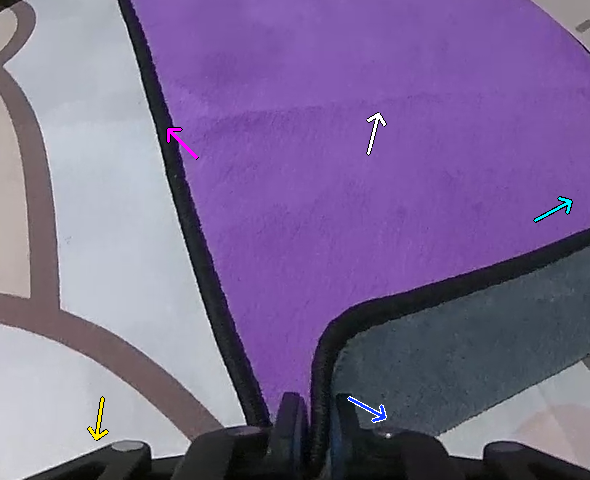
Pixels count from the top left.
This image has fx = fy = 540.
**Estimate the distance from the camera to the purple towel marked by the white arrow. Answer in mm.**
around 246 millimeters

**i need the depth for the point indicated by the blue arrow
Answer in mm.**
around 163 millimeters

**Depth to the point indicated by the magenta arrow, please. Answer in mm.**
around 223 millimeters

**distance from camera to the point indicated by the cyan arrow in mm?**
around 238 millimeters

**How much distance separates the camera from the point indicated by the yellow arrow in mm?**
around 153 millimeters

